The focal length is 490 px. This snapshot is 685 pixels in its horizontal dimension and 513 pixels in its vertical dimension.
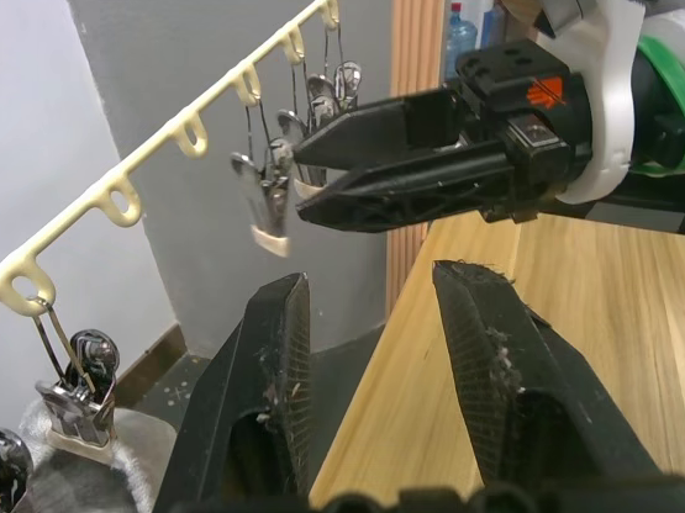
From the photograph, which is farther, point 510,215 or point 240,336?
point 510,215

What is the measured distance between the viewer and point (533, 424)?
0.067 m

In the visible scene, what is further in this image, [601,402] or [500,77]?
[500,77]

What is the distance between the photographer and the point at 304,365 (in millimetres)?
86

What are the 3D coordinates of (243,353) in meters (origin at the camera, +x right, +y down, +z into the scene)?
(-0.015, 0.015, 0.075)

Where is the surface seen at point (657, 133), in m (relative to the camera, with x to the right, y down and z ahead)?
(0.108, -0.042, 0.165)

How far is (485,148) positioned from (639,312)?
381 mm

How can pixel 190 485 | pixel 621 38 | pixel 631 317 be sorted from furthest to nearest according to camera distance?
pixel 631 317, pixel 621 38, pixel 190 485

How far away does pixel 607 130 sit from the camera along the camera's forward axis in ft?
0.515

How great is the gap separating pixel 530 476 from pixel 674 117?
146 millimetres

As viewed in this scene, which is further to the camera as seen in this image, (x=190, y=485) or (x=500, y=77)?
(x=500, y=77)

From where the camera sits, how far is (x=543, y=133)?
0.497 feet

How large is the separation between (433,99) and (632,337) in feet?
1.122

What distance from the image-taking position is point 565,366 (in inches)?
2.71

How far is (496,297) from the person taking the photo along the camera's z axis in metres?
0.082

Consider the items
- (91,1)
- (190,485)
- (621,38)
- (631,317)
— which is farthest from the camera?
(91,1)

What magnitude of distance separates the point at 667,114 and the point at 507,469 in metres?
0.150

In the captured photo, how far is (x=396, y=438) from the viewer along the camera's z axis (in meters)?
0.357

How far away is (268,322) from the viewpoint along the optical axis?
0.080m

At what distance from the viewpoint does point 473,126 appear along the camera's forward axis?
18.6 cm

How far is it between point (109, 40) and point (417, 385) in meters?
0.769

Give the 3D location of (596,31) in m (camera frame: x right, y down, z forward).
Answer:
(0.078, -0.069, 0.148)

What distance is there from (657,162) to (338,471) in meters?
0.271
